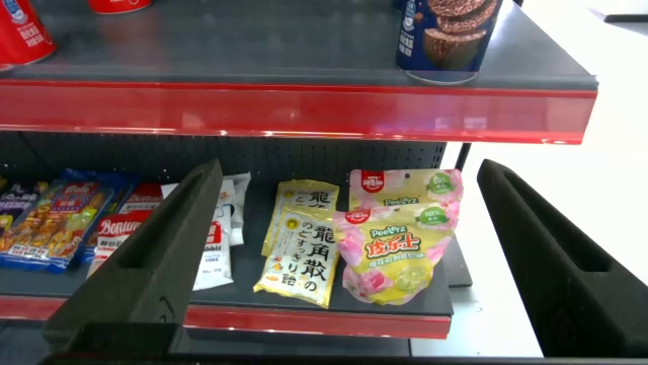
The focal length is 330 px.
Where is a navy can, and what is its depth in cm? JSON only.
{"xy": [447, 25], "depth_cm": 21.6}
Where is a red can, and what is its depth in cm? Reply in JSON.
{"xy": [27, 46], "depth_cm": 26.8}
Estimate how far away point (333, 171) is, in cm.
75.7
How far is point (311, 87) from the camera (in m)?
0.245
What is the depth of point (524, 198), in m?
0.107
